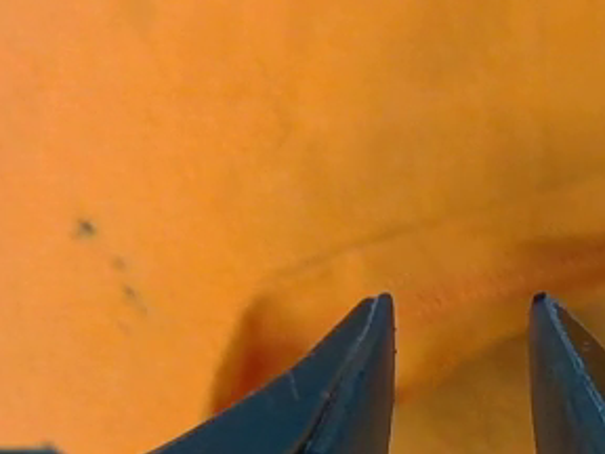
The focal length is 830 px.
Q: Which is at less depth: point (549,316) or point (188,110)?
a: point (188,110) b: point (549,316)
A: b
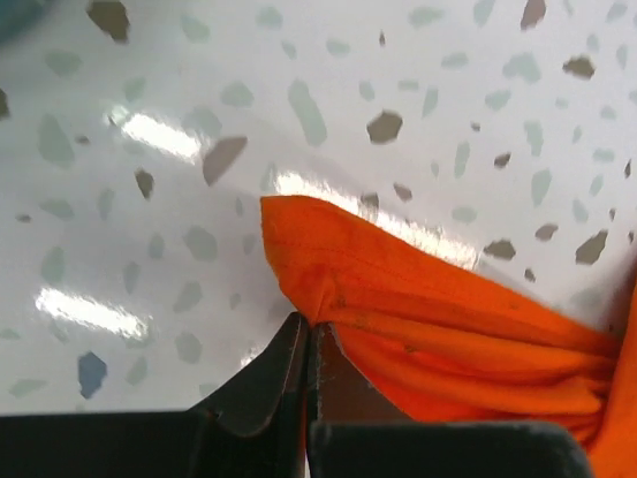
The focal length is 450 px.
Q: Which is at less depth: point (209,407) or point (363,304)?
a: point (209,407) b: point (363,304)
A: a
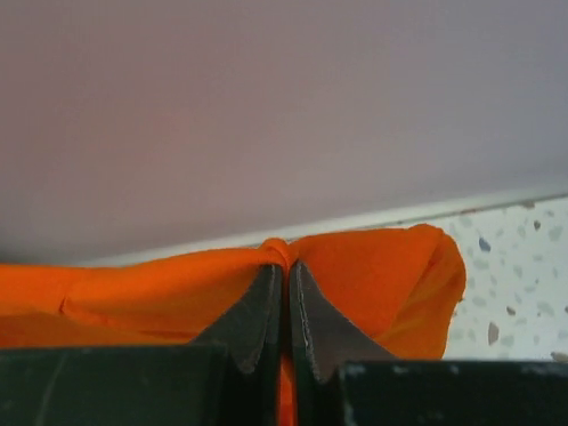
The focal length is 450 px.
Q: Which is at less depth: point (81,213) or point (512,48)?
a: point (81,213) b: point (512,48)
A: b
